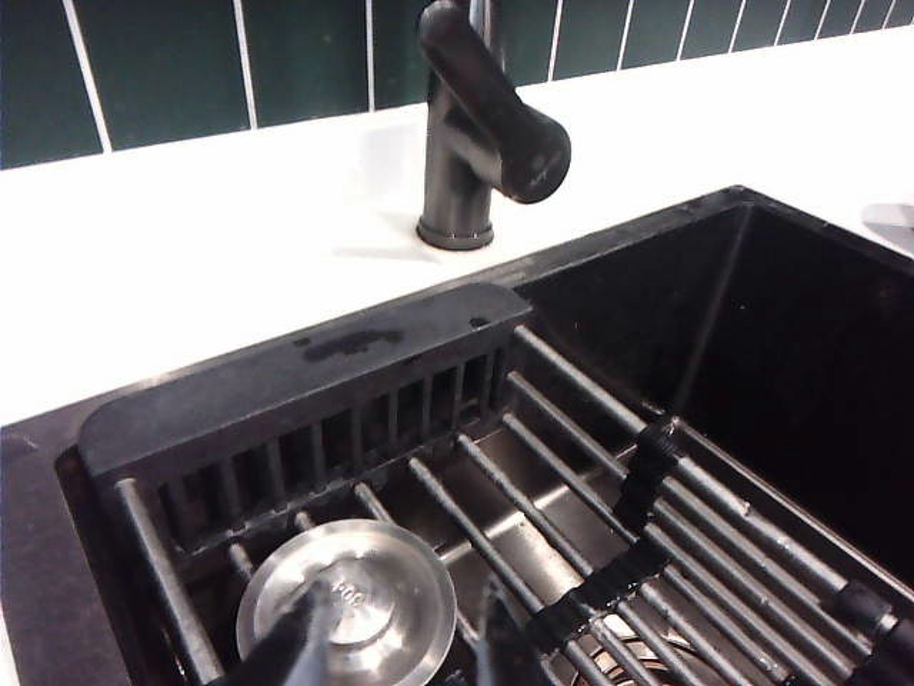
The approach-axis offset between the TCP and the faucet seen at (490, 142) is 26 centimetres.
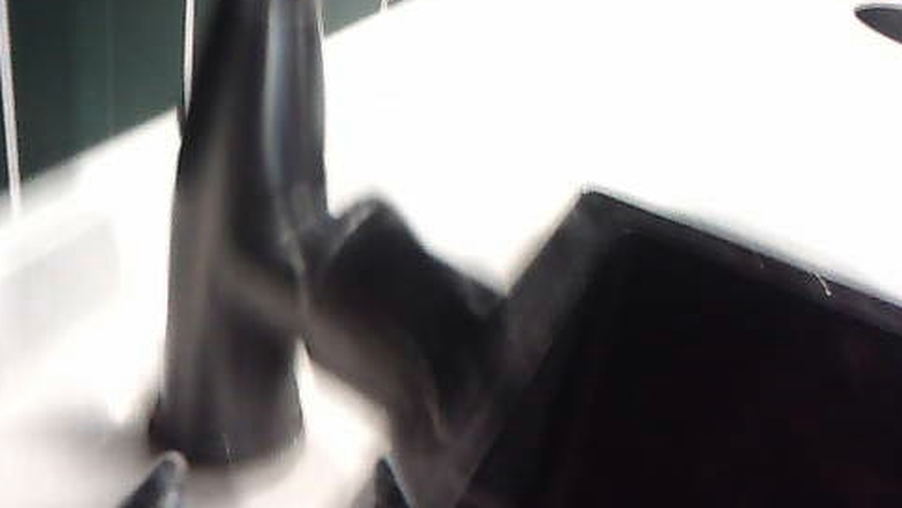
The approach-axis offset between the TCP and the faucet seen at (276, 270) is 11 centimetres.
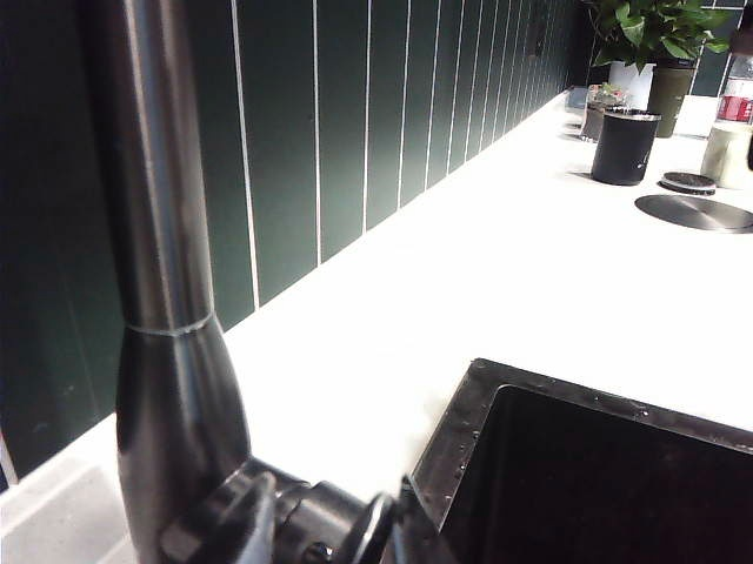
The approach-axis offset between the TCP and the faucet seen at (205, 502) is 5 centimetres.
